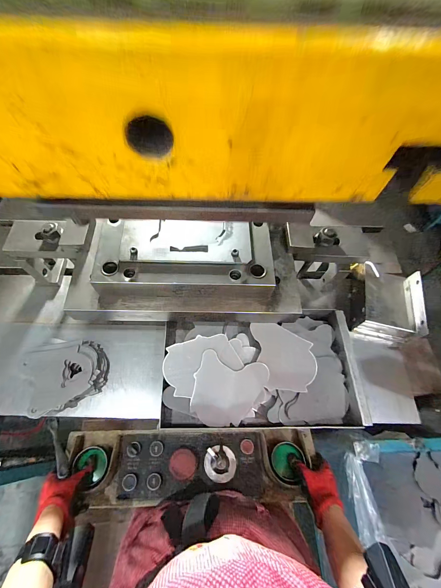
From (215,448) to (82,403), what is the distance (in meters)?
0.30

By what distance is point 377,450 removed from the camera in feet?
2.89

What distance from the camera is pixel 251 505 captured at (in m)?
0.46

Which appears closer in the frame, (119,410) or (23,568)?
(23,568)

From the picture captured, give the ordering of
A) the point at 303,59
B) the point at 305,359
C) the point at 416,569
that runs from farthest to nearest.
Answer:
the point at 416,569 > the point at 305,359 > the point at 303,59

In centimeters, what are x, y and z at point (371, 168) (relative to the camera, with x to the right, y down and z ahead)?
(8.5, -7.1, 15.7)

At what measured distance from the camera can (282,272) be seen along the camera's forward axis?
0.54 meters

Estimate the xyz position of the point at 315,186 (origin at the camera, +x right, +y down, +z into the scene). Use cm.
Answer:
(5.7, -6.5, 16.6)

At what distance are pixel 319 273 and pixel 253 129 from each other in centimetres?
66.2

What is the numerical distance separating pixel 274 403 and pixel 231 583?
318 mm

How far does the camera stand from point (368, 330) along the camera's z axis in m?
0.69

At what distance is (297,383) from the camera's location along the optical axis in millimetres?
518

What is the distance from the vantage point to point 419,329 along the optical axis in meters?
0.61

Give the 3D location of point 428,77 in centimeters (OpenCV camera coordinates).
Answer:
(8.7, -9.1, 12.0)

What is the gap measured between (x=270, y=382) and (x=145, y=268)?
323 mm

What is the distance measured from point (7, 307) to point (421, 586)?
1.45 m

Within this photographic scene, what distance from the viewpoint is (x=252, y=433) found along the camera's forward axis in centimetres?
59.4

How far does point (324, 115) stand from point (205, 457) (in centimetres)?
62.8

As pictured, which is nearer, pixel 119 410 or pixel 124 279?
pixel 124 279

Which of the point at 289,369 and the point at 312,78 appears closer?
the point at 312,78

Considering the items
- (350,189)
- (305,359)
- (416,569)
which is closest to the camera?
(350,189)

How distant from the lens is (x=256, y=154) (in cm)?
14.4

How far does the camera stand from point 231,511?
0.41 metres
